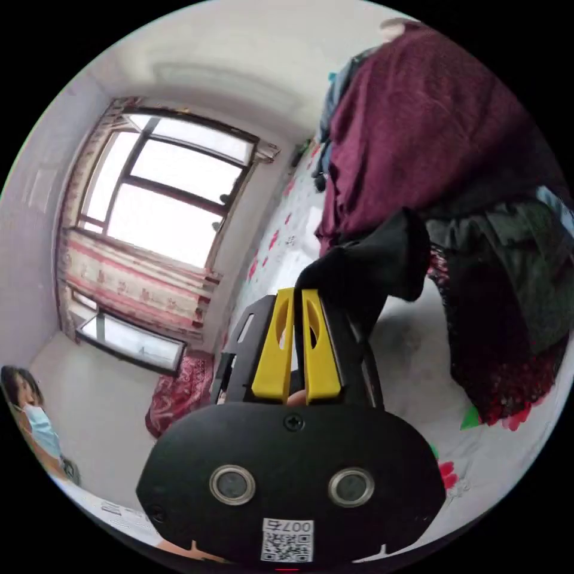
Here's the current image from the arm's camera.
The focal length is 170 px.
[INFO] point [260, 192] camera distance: 1.596 m
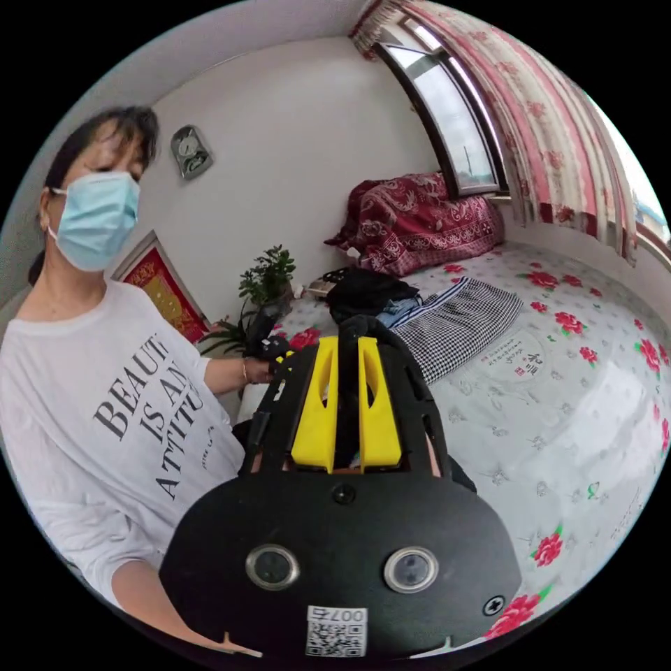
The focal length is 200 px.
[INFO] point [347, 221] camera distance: 1.400 m
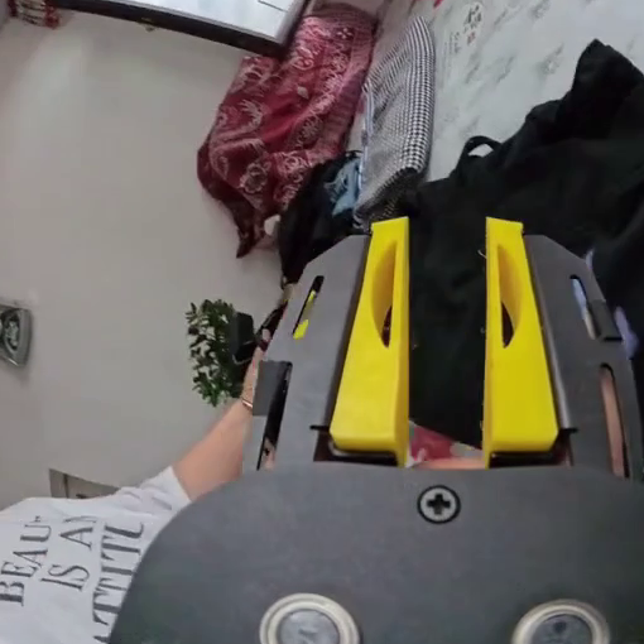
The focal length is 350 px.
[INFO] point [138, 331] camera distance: 1.761 m
